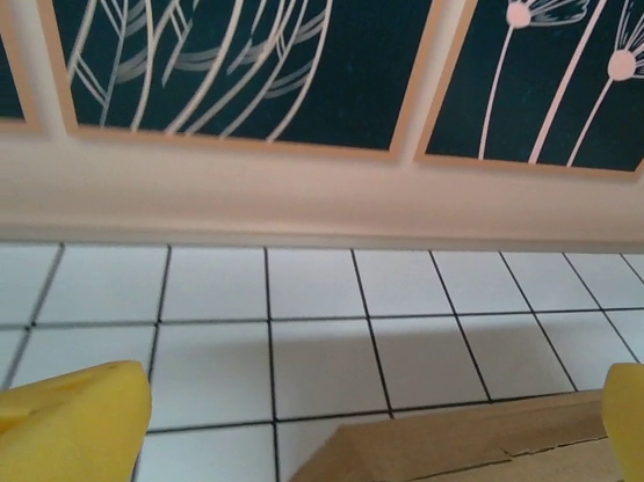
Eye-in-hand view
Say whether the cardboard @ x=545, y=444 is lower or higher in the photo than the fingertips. lower
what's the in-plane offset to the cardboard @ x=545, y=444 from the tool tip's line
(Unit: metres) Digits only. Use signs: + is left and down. (-0.079, +0.112)
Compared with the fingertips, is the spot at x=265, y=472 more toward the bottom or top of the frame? bottom
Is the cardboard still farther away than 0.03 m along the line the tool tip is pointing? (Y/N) Y
